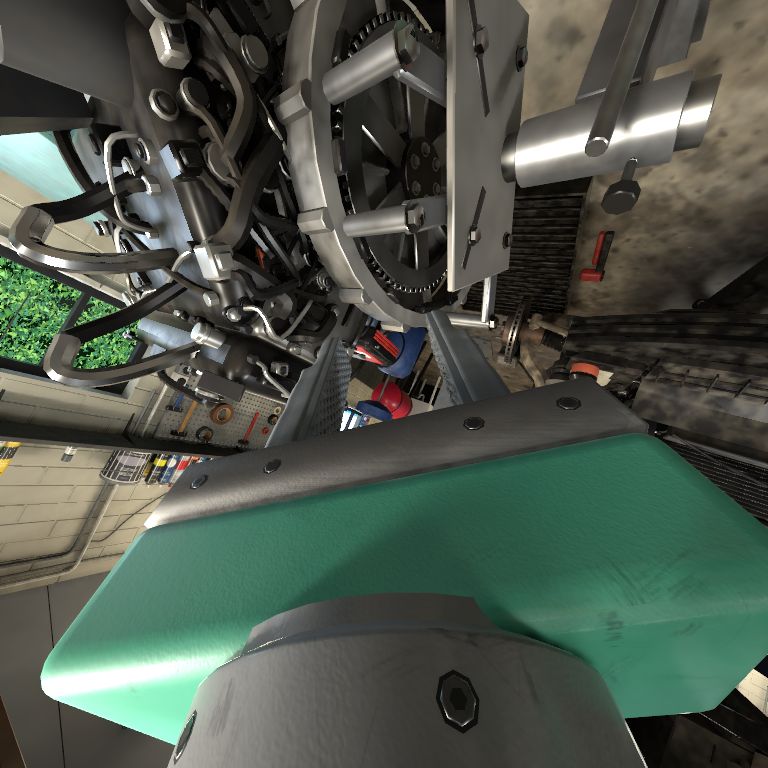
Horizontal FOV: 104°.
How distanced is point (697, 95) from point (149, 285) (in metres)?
0.74

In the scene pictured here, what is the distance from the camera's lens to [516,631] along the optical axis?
0.122 ft

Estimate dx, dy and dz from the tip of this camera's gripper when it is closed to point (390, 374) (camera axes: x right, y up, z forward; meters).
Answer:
(0.064, 0.070, 2.819)

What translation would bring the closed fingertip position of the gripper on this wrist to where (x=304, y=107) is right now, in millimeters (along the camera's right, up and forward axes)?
(-76, 234, 96)

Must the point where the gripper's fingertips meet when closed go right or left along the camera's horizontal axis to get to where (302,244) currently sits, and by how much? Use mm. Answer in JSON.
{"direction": "left", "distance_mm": 107}

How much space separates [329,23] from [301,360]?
0.35 meters

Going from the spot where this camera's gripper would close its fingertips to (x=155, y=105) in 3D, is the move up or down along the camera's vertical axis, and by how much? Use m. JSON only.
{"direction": "up", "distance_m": 0.221}

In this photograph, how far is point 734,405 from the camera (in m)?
0.89

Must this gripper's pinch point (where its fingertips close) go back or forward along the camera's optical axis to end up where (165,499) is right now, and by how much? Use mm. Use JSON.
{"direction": "back", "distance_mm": 109}

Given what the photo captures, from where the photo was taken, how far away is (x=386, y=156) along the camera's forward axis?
408 millimetres

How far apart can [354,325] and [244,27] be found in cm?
33.3

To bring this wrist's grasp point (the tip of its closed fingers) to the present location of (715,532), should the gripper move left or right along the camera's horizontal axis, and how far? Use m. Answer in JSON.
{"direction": "right", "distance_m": 0.041}

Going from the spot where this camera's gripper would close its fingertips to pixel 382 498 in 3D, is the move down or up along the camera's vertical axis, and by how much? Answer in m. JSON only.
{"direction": "down", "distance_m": 0.047}

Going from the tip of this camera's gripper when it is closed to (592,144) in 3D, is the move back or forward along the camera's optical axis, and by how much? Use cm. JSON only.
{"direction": "forward", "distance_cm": 7.5}

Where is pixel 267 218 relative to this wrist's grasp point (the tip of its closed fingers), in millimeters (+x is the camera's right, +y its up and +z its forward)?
(-125, 149, 131)

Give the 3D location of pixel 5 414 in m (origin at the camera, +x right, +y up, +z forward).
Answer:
(-1.815, -0.146, 1.426)

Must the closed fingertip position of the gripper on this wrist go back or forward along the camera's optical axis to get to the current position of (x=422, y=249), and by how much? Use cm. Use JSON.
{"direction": "forward", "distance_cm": 32.8}

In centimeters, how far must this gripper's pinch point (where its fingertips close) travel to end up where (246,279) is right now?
21.3

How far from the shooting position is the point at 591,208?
1.30 m

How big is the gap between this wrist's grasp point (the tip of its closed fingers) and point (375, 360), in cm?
174.2
